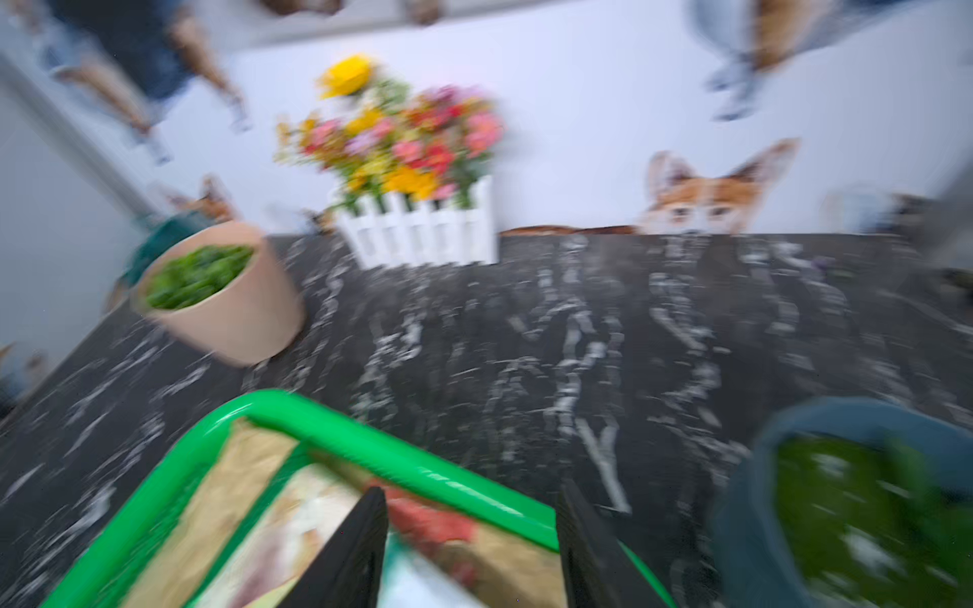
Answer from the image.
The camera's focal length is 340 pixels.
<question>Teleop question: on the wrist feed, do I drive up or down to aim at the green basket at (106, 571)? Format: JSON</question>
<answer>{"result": "down"}</answer>
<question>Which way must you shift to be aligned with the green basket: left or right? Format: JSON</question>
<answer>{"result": "left"}</answer>
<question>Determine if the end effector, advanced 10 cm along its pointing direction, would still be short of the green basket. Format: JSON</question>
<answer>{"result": false}</answer>
